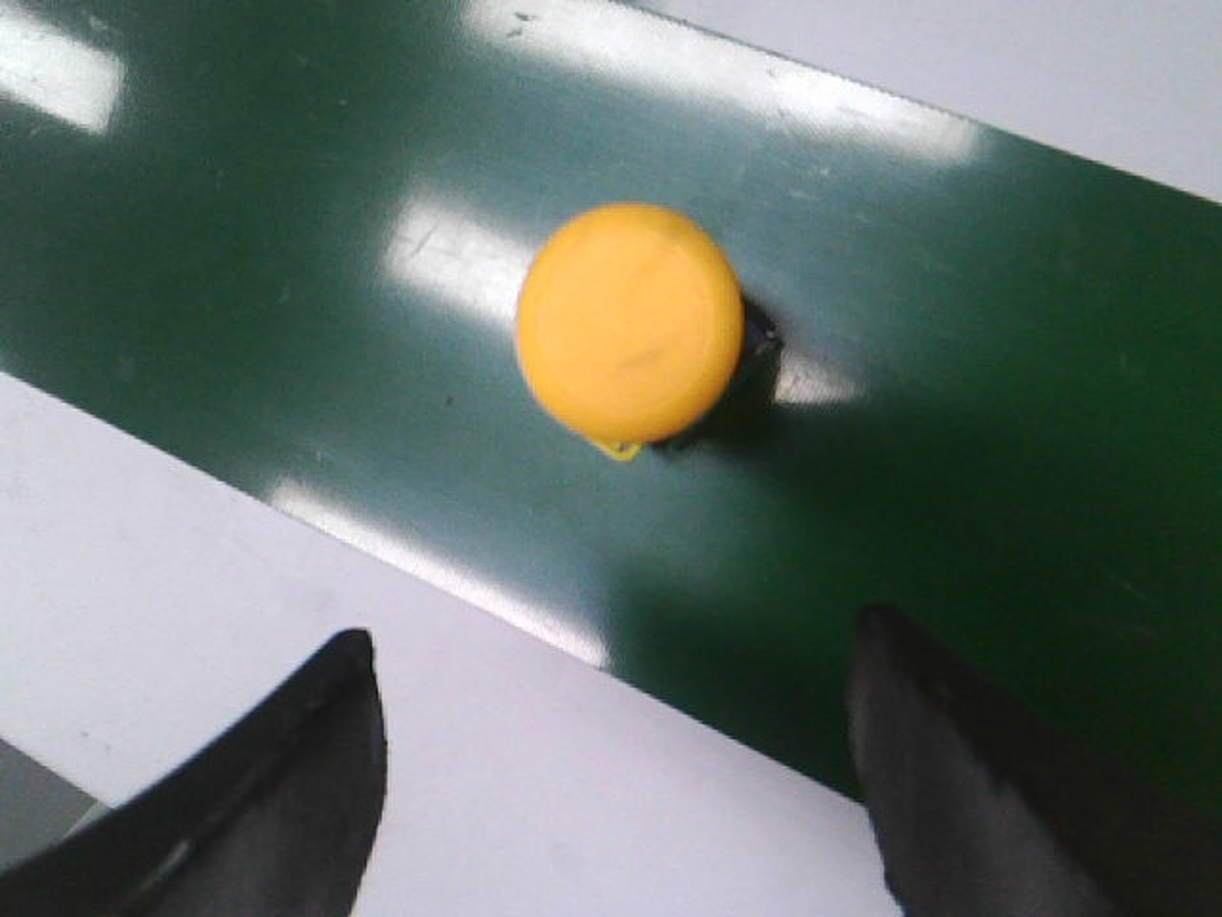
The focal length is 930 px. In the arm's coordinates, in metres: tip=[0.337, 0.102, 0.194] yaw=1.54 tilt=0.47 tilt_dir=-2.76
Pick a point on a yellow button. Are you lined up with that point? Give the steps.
Yellow button: pixel (631, 304)
Going straight down, the gripper lands at: (710, 602)
Offset right in the image: about -0.001 m
Offset up in the image: about 0.054 m
Image right, in the arm's axes = (cos(yaw), sin(yaw)) = (cos(1.54), sin(1.54)) = (0.031, 1.000)
Image up, in the arm's axes = (-sin(yaw), cos(yaw)) = (-1.000, 0.031)
Move = offset right * image right + offset up * image up = -0.001 * (0.031, 1.000) + 0.054 * (-1.000, 0.031) = (-0.054, 0.001) m
Goal = tip + move = (0.337, 0.102) + (-0.054, 0.001) = (0.283, 0.103) m
Length of the move = sqrt((-0.054)^2 + 0.001^2) = 0.054 m
Lined up (within 0.02 m)? 0.054 >= 0.02, so no
